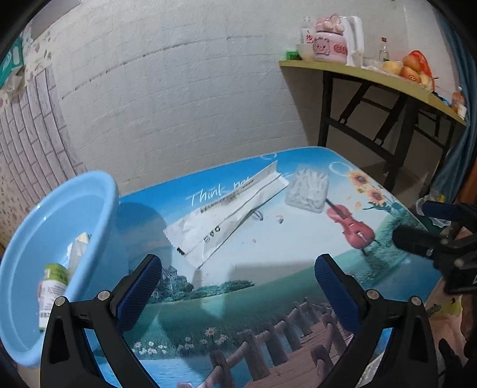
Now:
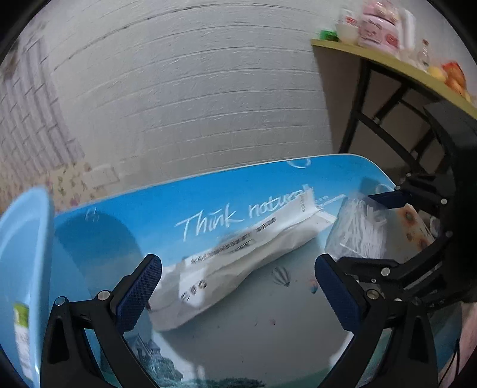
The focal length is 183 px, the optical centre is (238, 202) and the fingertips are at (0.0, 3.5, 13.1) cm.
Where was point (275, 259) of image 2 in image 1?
[253, 209]
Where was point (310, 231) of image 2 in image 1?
[274, 190]
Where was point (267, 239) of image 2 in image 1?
[247, 198]
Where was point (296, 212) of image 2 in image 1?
[264, 176]
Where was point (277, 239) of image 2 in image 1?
[253, 198]
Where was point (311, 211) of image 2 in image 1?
[273, 176]
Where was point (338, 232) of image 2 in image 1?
[291, 187]
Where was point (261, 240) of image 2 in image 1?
[244, 199]
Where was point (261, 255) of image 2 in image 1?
[245, 210]
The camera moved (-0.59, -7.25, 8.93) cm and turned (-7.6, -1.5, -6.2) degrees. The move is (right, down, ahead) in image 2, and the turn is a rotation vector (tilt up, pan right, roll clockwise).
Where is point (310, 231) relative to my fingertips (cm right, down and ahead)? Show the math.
In image 1: (274, 190)
Lens distortion: small
With the camera's turn undone = (274, 190) rotated by (7.6, 1.5, 6.2) degrees = (282, 170)
Parallax in y = 170 - 231 = -61 px
Pixels from centre = 170 - 202 = -32 px
Depth = (focal length * move down - pixels from centre * move ahead) / parallax = (183 * (-7.25) - (-32) * 8.93) / (-61) = (-1326.75 - (-285.76)) / (-61) = -1040.99 / (-61) = 17.1 cm
Right of the camera ~ 7.2 cm
Down from the camera ~ 2.9 cm
From the fingertips = (right, down, depth) - fingertips = (7.2, 2.9, 17.1) - (0.0, 3.5, 13.1) = (7.2, -0.6, 4.0) cm
Would closing now pinch that exact spot? no
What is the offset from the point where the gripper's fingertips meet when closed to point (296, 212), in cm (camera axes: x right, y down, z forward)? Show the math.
In image 1: (264, 176)
Lens distortion: small
With the camera's turn undone = (264, 176) rotated by (7.6, 1.5, 6.2) degrees = (274, 154)
Parallax in y = 154 - 212 = -58 px
Pixels from centre = 154 - 202 = -48 px
Depth = (focal length * move down - pixels from centre * move ahead) / parallax = (183 * (-7.25) - (-48) * 8.93) / (-58) = (-1326.75 - (-428.64)) / (-58) = -898.11 / (-58) = 15.5 cm
Right of the camera ~ 5.1 cm
Down from the camera ~ 0.9 cm
From the fingertips = (right, down, depth) - fingertips = (5.1, 0.9, 15.5) - (0.0, 3.5, 13.1) = (5.1, -2.6, 2.4) cm
Would closing now pinch that exact spot? no
